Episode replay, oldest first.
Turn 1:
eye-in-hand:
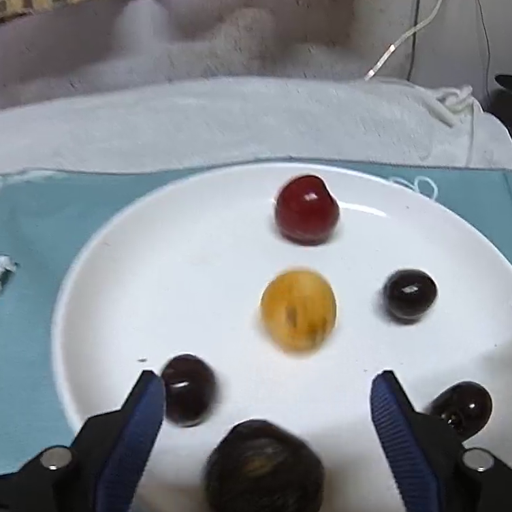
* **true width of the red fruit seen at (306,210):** 4.1 centimeters
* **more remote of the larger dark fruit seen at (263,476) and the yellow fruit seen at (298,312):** The yellow fruit
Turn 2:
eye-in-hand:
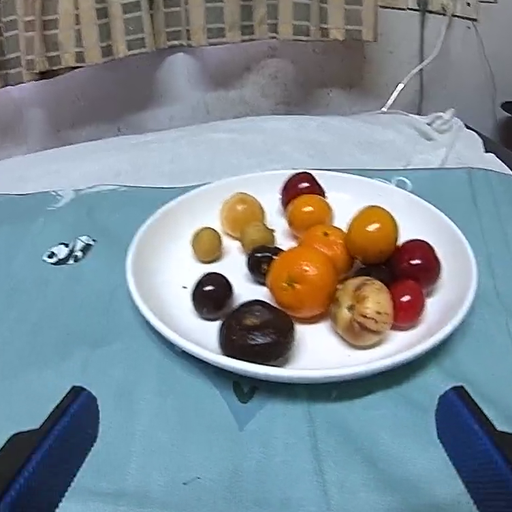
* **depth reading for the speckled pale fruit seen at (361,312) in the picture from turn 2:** 23.9 centimeters
